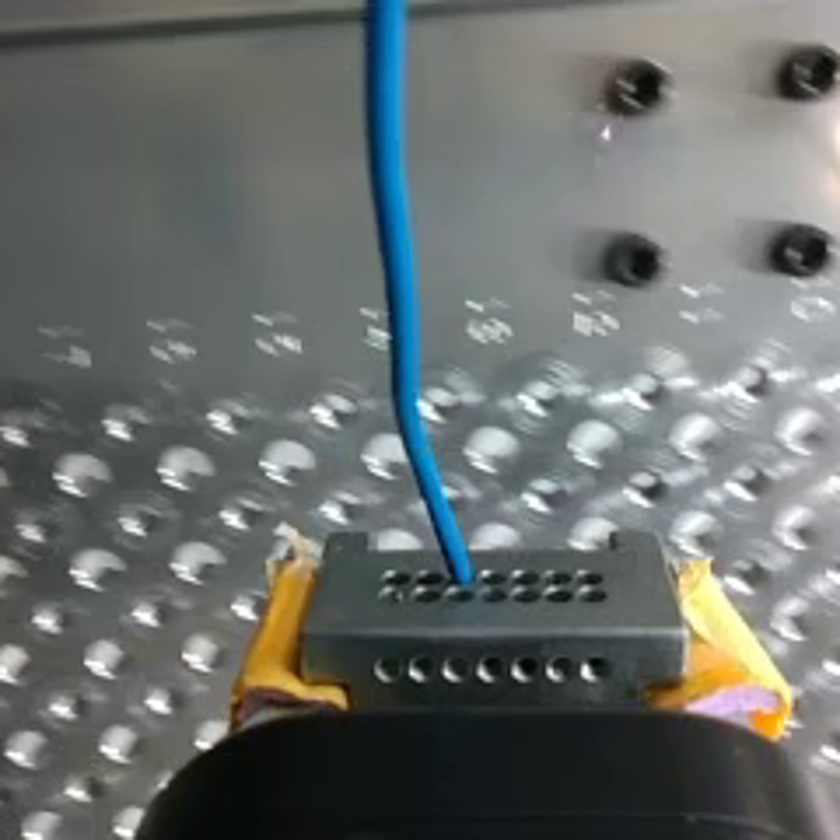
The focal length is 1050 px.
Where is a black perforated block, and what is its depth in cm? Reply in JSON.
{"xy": [498, 614], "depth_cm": 11.8}
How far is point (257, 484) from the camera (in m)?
0.207
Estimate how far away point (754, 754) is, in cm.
8.2
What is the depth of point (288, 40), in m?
0.184
